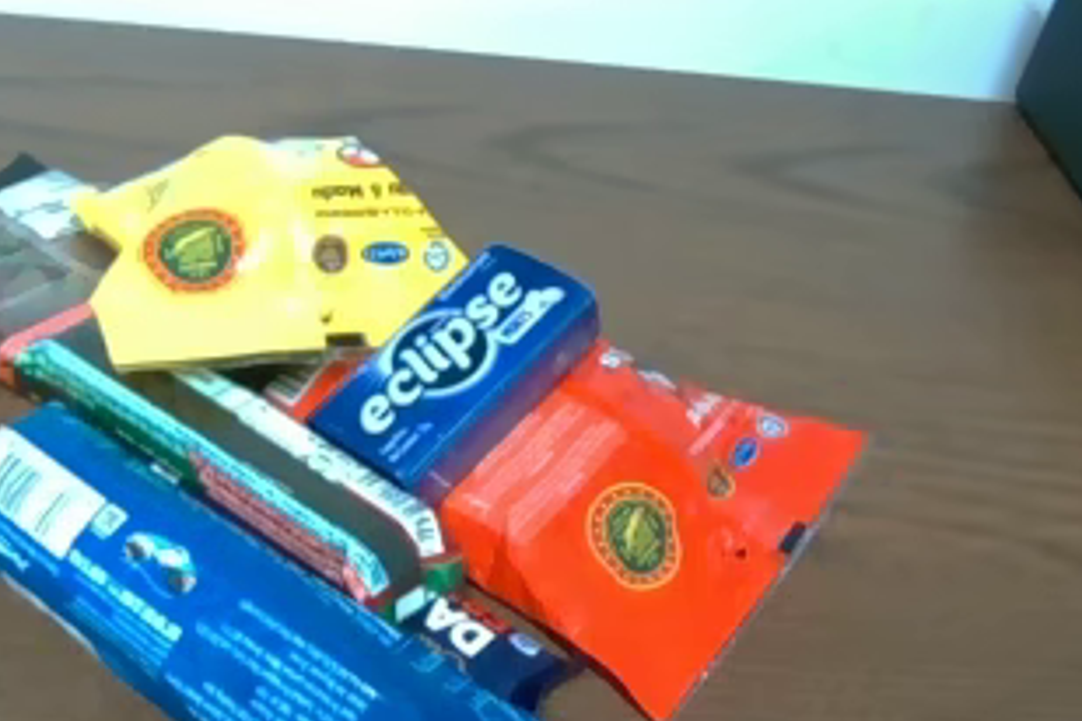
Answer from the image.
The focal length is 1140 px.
**To place a cup beside the long blue packet @ [264, 694] on the side away from the red packet @ [632, 519], should it go left or right of the long blue packet @ [264, 694] in the image?**
left

**If the image is cropped to the columns between its right edge and the red packet @ [632, 519]'s center, is the yellow packet @ [253, 250]'s center inside the crop?**
no

**If pixel rows were numbered from the bottom of the photo upward, which of the long blue packet @ [264, 694] or the red packet @ [632, 519] would sit on a lower-numbered row?**
the long blue packet

**With y measured downward from the top of the image, whose center has the higher y number, the long blue packet @ [264, 694] or the red packet @ [632, 519]?**
the long blue packet

**To spot the yellow packet @ [253, 250] near the beginning of an edge-to-edge sweep of the photo, should the sweep begin at the right or left edge?**
left

